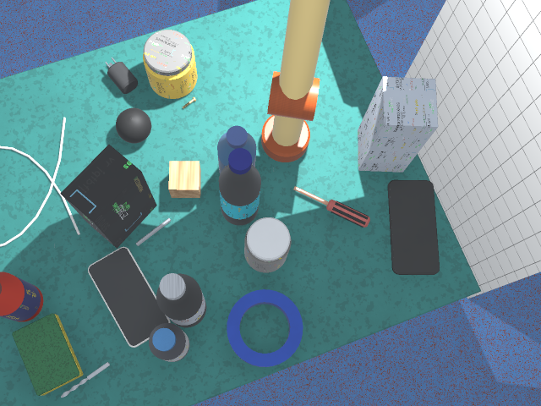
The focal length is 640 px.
Q1. Find the distance between the sponge @ 47,354 and the camera.
A1. 931 millimeters.

Q2. Compute the depth of the screwdriver @ 341,210 in camera coordinates.
A2. 1020 millimeters.

Q3. Quick one: point 372,25 or the charger @ 122,77, which is farther out from the camera?
A3. Point 372,25.

Q4. I want to know how far point 132,342 is from the camera.
A4. 959 millimeters.

Q5. Depth to point 31,352, please.
A5. 931 millimeters.

Q6. Checking: how far is the sponge @ 47,354 from the charger @ 122,77?
A6. 450 millimeters.

